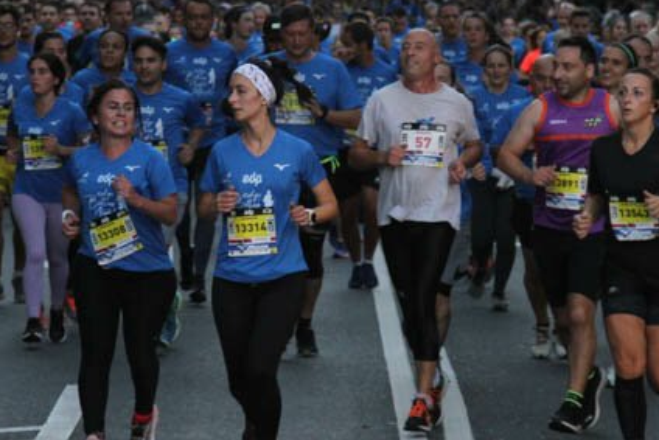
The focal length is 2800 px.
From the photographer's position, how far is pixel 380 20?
27266 millimetres

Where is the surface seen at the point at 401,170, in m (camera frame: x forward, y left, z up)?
(12.78, -0.33, 0.23)

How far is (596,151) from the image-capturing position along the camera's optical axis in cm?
1159

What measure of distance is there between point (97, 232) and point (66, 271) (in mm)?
4049

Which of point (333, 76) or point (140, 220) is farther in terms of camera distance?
point (333, 76)

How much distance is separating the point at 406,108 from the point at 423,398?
4.61 ft

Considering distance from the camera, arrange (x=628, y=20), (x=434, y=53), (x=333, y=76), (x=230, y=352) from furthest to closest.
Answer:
(x=628, y=20) → (x=333, y=76) → (x=434, y=53) → (x=230, y=352)

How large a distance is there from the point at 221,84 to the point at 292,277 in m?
6.97

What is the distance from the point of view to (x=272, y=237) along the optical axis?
11.2 meters

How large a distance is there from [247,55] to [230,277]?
8.90 meters

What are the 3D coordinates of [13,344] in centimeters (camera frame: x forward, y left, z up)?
(1579, 178, -70)

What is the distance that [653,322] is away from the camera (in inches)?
447

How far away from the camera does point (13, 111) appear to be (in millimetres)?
15614

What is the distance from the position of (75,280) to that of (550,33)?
1326 centimetres

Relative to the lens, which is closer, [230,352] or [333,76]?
[230,352]

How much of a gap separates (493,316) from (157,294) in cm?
612

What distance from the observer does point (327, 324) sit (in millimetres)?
16854

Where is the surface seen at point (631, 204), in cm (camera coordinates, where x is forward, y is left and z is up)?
(1138, -123, 6)

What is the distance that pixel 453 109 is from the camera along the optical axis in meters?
13.0

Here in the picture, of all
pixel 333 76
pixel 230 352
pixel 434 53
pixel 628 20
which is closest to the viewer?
pixel 230 352

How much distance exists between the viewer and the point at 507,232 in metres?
17.5

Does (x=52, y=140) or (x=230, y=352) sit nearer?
(x=230, y=352)

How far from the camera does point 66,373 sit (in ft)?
47.6
